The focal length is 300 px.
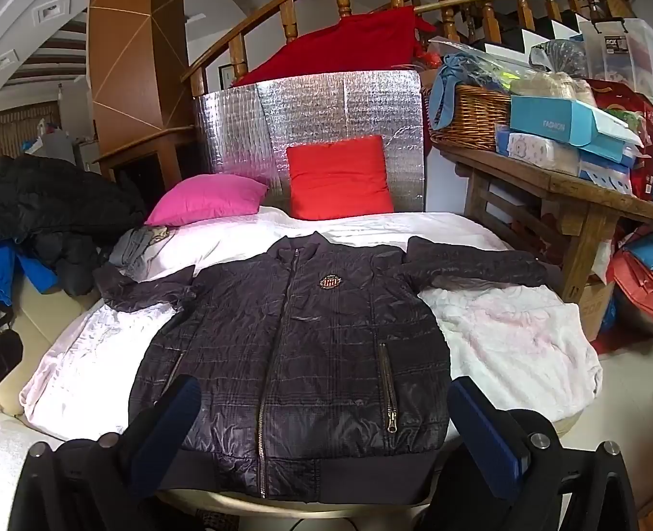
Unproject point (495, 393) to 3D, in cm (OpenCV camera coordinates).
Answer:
(24.5, 17.9, 34.7)

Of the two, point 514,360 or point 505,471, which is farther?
point 514,360

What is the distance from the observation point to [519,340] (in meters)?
0.423

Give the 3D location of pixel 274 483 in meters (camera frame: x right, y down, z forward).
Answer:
(-0.065, 0.272, 0.294)

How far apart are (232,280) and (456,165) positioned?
3.724ft

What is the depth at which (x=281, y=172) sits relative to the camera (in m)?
1.298

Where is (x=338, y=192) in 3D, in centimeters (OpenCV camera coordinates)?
(4.8, -28.6, 113.2)

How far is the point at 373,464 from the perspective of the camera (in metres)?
0.293

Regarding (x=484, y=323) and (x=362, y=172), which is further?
(x=362, y=172)

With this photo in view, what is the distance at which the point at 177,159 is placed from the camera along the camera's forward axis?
3.704 feet

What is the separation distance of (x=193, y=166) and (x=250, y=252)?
66.5cm

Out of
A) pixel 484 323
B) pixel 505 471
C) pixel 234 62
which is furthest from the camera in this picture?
pixel 234 62

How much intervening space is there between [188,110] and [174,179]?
14.71 inches

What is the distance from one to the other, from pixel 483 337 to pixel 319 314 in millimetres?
292

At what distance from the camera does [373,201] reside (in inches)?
44.12

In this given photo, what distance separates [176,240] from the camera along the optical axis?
35.75 inches

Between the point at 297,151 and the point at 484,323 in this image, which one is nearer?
the point at 484,323

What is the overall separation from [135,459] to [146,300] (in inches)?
27.76

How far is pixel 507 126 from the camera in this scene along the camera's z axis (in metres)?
0.728

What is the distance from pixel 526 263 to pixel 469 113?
1.729 ft

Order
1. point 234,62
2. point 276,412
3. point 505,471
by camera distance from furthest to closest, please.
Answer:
point 234,62 → point 276,412 → point 505,471

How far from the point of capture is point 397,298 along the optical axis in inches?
20.51

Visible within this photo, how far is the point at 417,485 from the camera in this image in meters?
0.279
